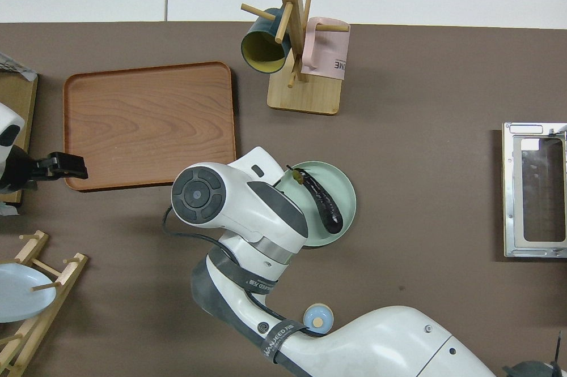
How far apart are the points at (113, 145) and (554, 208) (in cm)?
97.6
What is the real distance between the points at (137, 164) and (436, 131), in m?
0.67
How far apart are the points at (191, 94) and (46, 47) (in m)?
0.36
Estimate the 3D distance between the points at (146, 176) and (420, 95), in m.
0.64
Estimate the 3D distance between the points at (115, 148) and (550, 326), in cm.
101.8
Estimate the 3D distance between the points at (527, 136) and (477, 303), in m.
0.38
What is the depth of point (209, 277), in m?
0.49
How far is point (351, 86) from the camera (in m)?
0.88
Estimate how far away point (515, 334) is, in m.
0.83
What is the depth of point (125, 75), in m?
0.88
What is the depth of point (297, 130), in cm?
86.9
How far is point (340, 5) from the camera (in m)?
0.89
